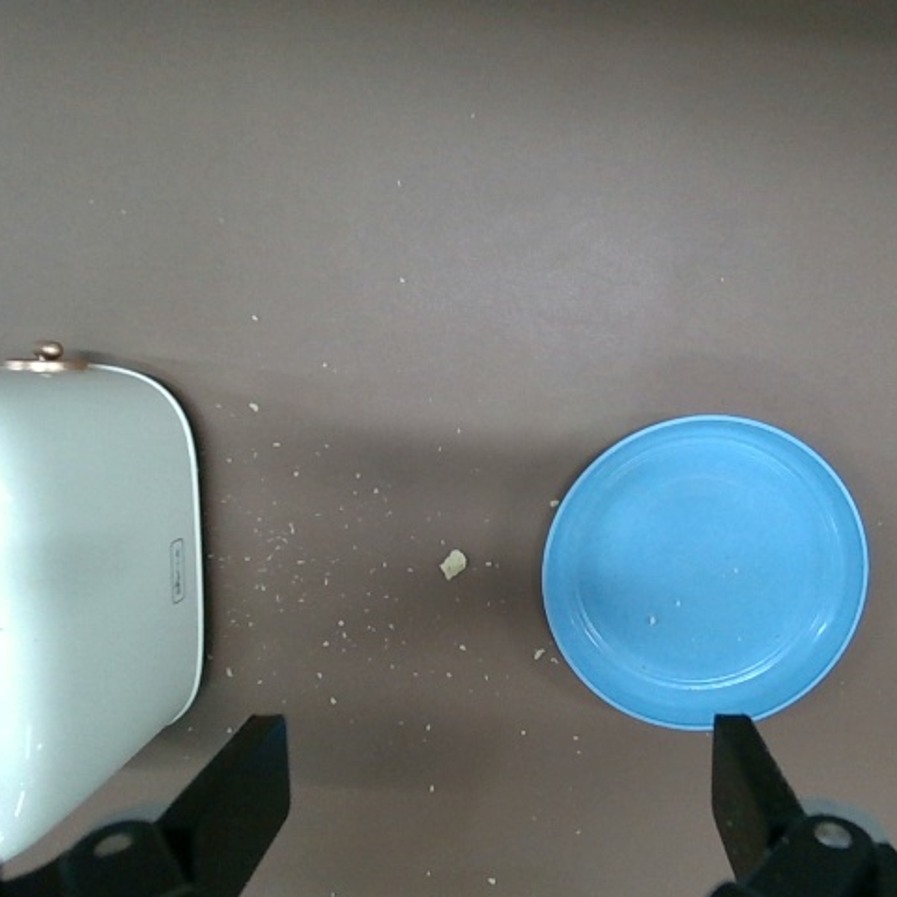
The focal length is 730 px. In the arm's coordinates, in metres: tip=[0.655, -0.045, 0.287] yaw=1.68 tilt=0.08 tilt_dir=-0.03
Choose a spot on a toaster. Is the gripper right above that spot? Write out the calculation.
Toaster: at (75, 621)
Spot straight below the gripper: (536, 479)
Offset right in the image ~ -0.208 m
Offset up in the image ~ -0.036 m
Image right, in the arm's axes = (cos(yaw), sin(yaw)) = (cos(1.68), sin(1.68)) = (-0.109, 0.994)
Image up, in the arm's axes = (-sin(yaw), cos(yaw)) = (-0.994, -0.109)
Move = offset right * image right + offset up * image up = -0.208 * (-0.109, 0.994) + (-0.036) * (-0.994, -0.109) = (0.058, -0.203) m
Target = tip + move = (0.655, -0.045) + (0.058, -0.203) = (0.713, -0.248) m
Distance to move = sqrt(0.058**2 + (-0.203)**2) = 0.211 m
Lined up (within 0.02 m)? 0.211 >= 0.02, so no
